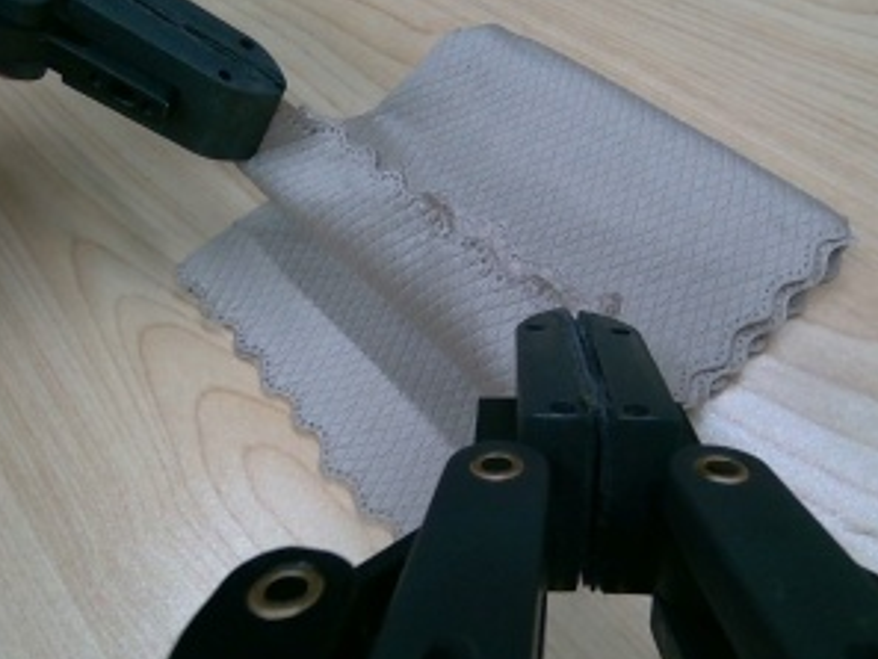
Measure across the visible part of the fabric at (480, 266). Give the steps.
True span ≈ 12.1 cm
Endpoints: (296, 412), (669, 117)
Span in pixels = √((669 − 296)² + (412 − 117)²) = 476 px
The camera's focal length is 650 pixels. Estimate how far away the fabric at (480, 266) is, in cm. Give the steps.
Depth = focal length × true span / span in pixels = 650 × 12.1 / 476 = 16.5 cm
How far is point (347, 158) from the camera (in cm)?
13.9
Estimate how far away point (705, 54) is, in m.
0.196
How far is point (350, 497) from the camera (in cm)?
14.0
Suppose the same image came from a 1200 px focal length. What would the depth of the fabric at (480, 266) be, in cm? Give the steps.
Depth = focal length × true span / span in pixels = 1200 × 12.1 / 476 = 30.5 cm
